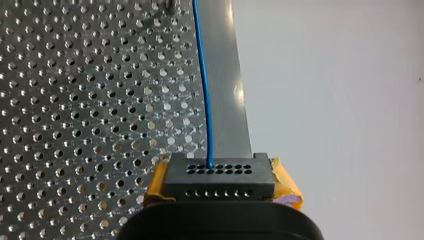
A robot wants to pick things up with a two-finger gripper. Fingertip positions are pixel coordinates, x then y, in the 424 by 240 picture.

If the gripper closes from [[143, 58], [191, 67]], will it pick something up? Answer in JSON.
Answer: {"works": false, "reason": "misses"}

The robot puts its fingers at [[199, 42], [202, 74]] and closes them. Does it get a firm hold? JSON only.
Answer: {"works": false, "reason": "too_narrow"}

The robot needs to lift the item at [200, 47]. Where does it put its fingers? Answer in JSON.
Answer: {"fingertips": [[189, 63], [213, 62]]}

